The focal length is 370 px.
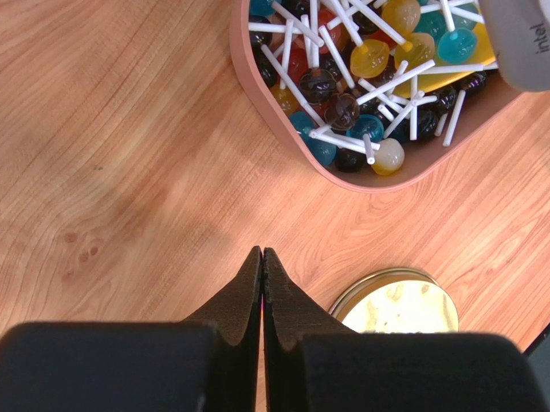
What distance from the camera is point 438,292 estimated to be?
0.210 m

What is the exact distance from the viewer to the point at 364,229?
0.659 ft

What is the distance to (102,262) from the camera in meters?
0.169

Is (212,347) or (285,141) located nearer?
(212,347)

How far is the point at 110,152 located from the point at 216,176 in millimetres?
47

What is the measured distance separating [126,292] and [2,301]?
0.175 ft

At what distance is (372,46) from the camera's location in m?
0.156

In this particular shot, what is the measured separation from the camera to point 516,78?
7.5 centimetres

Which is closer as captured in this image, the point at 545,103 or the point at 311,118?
the point at 311,118

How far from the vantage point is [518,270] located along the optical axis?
23.8cm

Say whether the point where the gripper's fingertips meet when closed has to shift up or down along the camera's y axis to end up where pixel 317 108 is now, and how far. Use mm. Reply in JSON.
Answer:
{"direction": "up", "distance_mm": 64}

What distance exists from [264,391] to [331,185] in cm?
14.3

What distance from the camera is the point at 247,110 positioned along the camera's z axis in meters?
0.169

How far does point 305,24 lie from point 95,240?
5.14 inches

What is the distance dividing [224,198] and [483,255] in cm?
16.2

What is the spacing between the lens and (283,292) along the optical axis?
0.098m

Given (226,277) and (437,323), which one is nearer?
(226,277)

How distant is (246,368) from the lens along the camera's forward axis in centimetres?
4.6

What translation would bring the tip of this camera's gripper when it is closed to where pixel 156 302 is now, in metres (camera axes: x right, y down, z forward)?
(-0.053, 0.027, 0.032)

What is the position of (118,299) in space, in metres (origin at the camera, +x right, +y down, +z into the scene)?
(-0.076, 0.045, 0.176)

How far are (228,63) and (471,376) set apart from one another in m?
0.155

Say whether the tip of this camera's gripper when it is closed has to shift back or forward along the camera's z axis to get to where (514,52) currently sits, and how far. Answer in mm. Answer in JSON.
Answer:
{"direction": "back", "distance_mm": 76}

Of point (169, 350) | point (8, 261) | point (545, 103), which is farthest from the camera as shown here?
point (545, 103)

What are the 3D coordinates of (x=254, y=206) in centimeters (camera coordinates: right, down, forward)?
(-1.0, 0.0, 18.1)

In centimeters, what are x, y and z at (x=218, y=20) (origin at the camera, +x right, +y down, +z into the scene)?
(-2.4, -7.8, 15.5)

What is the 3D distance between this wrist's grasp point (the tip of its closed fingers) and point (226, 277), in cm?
4.6

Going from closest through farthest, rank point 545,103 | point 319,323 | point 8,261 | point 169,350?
point 169,350 < point 319,323 < point 8,261 < point 545,103
